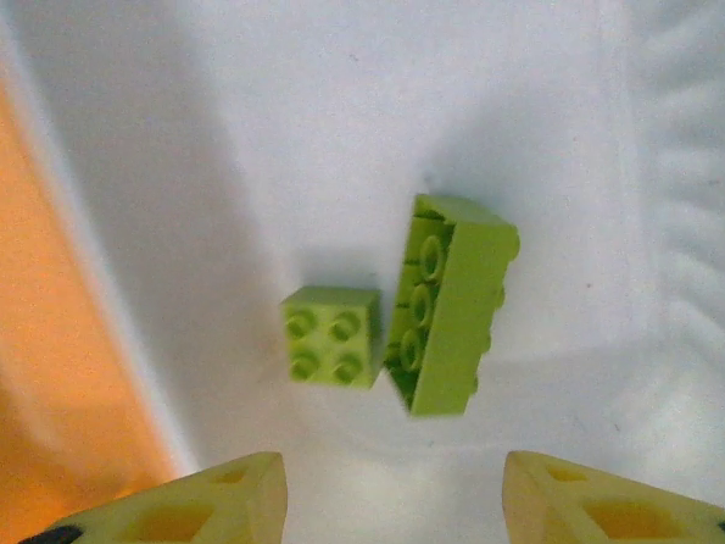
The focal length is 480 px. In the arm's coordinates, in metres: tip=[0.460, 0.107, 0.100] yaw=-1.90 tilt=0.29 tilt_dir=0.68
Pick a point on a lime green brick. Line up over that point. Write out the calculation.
Lime green brick: at (332, 322)
Spot straight below the gripper: (438, 357)
Gap right in the picture ≈ -0.037 m
Gap up in the picture ≈ 0.004 m
Picture right, in the arm's axes = (cos(yaw), sin(yaw)) = (cos(-1.90), sin(-1.90)) = (-0.323, -0.946)
Picture up, in the arm's axes = (-sin(yaw), cos(yaw)) = (0.946, -0.323)
Move = gap right × picture right + gap up × picture up = -0.037 × (-0.323, -0.946) + 0.004 × (0.946, -0.323) = (0.016, 0.034) m
New position = tip + move = (0.460, 0.107) + (0.016, 0.034) = (0.476, 0.141) m
Distance to move = √(0.016² + 0.034²) = 0.038 m
Lined up before moving (within 0.02 m)? 0.038 ≥ 0.02, so no
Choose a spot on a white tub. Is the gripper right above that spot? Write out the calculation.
White tub: at (240, 151)
Spot straight below the gripper: (438, 357)
Gap right in the picture ≈ -0.077 m
Gap up in the picture ≈ 0.060 m
Picture right, in the arm's axes = (cos(yaw), sin(yaw)) = (cos(-1.90), sin(-1.90)) = (-0.323, -0.946)
Picture up, in the arm's axes = (-sin(yaw), cos(yaw)) = (0.946, -0.323)
Move = gap right × picture right + gap up × picture up = -0.077 × (-0.323, -0.946) + 0.060 × (0.946, -0.323) = (0.082, 0.053) m
New position = tip + move = (0.460, 0.107) + (0.082, 0.053) = (0.542, 0.160) m
Distance to move = √(0.082² + 0.053²) = 0.098 m
Lined up (within 0.02 m)? 0.098 ≥ 0.02, so no
